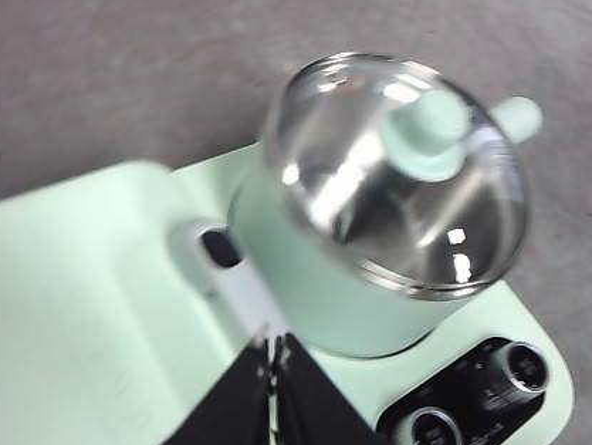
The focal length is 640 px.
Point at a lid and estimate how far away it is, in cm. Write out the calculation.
Location: (393, 168)
Opposite edges: (264, 131), (526, 216)
Size in pixels = sqrt((526 - 264)**2 + (216 - 131)**2) = 275 px
Real size ~ 15.1 cm
Distance from the camera = focal length * real size / size in pixels = 640 * 15.1 / 275 = 35.1 cm
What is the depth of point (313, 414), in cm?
9.0
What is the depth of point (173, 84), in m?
0.528
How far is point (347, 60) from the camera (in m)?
0.375
